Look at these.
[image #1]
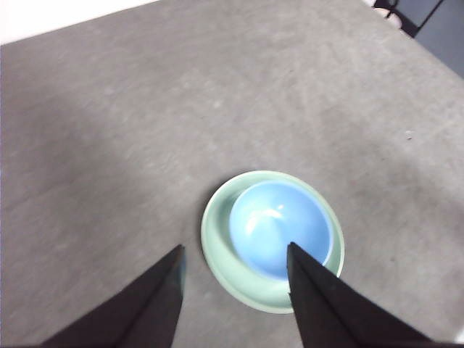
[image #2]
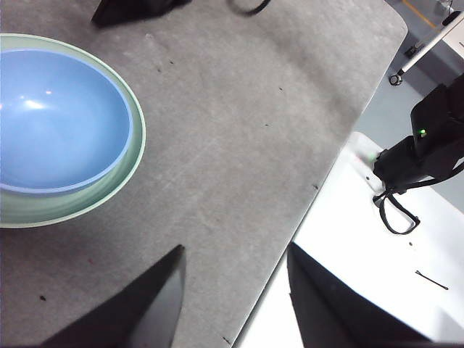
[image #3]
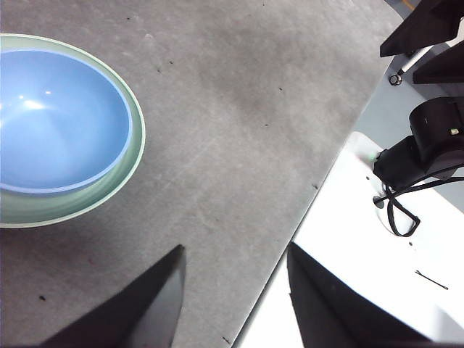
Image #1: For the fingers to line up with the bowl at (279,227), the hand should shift 60 mm to the right.
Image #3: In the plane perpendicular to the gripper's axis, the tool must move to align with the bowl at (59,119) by 172 mm to the left and 9 mm up.
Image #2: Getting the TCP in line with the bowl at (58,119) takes 172 mm to the left and 10 mm up.
